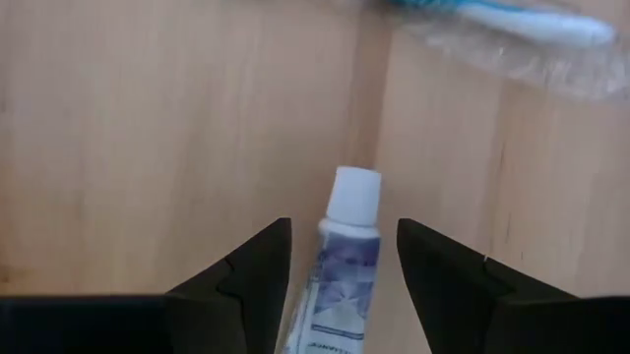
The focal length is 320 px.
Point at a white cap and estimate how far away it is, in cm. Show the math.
Pixel: (352, 205)
Edges: (350, 224), (358, 168)
Size in pixels = √((358 − 350)² + (224 − 168)²) = 57 px
Physical size ≈ 2.0 cm
Depth = focal length × physical size ÷ size in pixels = 320 × 2.0 ÷ 57 = 11.2 cm
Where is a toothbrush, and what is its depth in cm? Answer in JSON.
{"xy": [543, 26], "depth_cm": 11.5}
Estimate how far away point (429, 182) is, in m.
0.126
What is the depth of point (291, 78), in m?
0.118
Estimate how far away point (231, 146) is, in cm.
11.9
